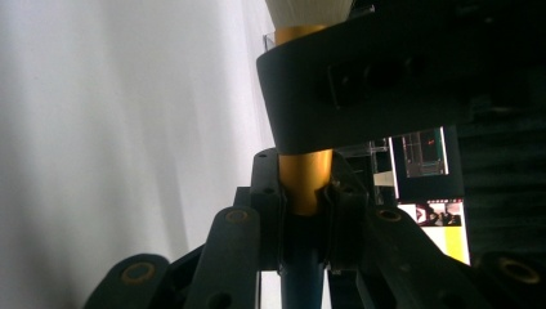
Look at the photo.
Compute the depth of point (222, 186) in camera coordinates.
17.7 cm
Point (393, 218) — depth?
7.1 cm
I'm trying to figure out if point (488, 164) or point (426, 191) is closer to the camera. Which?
Point (426, 191)
